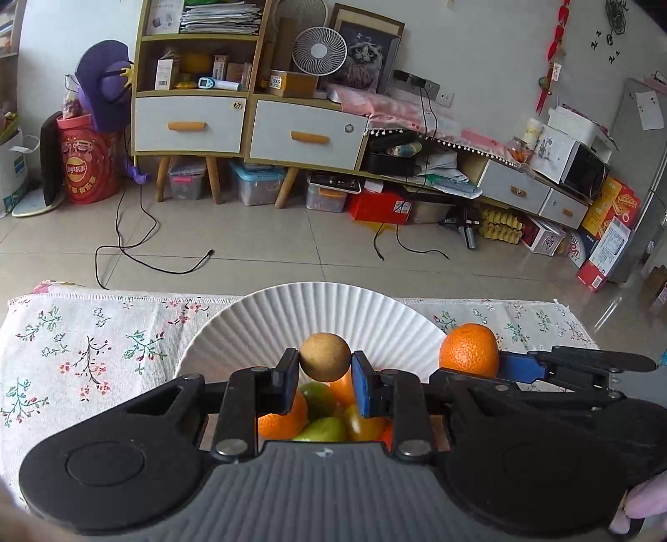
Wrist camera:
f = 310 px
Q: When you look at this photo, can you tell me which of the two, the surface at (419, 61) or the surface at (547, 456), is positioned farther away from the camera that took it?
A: The surface at (419, 61)
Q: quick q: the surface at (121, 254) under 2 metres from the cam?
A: Yep
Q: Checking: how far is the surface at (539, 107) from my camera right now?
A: 1.121 metres
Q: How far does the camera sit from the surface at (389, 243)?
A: 1.071 metres
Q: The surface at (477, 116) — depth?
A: 1.162 metres
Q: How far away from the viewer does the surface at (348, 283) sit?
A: 0.863 metres
